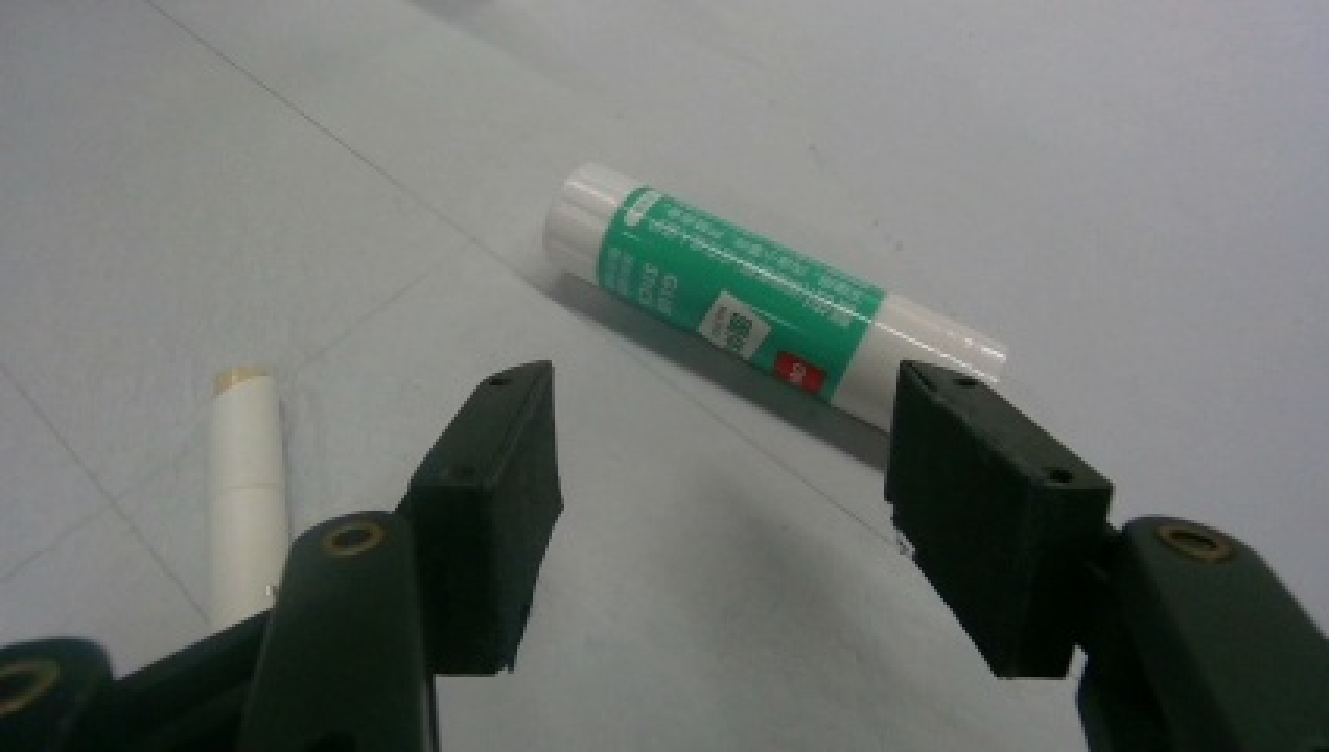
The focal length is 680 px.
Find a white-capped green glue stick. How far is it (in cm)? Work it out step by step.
Position in the image: (813, 324)
Edges: (744, 359), (793, 251)
Apparent size = sqrt((793 - 744)^2 + (359 - 251)^2) = 119 px
Physical size: about 2.4 cm
Depth = focal length * physical size / apparent size = 680 * 2.4 / 119 = 13.7 cm
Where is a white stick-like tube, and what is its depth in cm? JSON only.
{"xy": [246, 468], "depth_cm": 12.3}
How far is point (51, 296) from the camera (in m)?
0.157
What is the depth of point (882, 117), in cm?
20.2
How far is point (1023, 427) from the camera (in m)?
0.079
